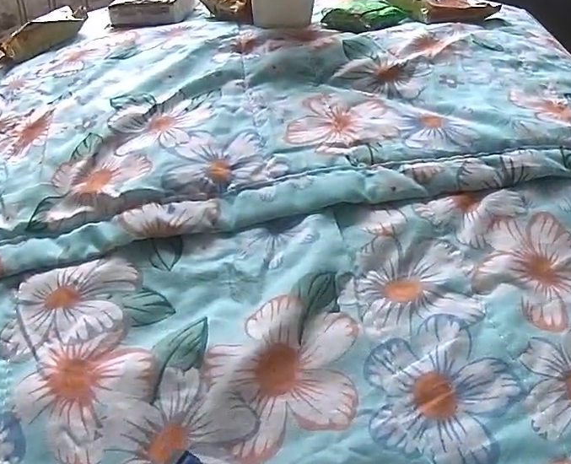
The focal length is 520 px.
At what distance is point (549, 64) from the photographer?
393 millimetres

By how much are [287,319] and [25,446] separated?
0.129m

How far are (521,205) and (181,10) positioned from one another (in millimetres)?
377

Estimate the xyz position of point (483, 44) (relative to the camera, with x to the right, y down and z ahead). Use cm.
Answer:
(16.1, -16.8, 40.7)

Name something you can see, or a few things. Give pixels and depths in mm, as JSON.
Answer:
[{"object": "yellow wrapper", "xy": [41, 31], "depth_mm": 460}, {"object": "flat box", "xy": [153, 6], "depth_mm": 465}, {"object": "green wrapper", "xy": [363, 17], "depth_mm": 434}, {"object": "floral bed", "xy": [328, 299], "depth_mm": 233}, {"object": "orange snack packet", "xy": [438, 2], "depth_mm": 468}]

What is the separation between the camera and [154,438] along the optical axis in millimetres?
189

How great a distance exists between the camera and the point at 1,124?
358mm

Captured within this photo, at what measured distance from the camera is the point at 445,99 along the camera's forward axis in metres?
0.343

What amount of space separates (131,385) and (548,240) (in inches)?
8.70

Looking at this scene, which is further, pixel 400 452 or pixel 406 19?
pixel 406 19

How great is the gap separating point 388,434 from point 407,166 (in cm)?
16.0

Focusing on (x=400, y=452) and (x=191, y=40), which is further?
(x=191, y=40)

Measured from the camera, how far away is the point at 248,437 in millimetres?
188

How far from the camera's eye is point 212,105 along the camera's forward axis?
0.340 m

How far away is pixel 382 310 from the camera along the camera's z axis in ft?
0.746

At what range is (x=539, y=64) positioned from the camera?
391 millimetres

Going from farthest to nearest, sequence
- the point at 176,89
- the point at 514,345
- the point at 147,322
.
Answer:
1. the point at 176,89
2. the point at 147,322
3. the point at 514,345

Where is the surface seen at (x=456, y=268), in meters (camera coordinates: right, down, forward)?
(0.084, 0.017, 0.245)
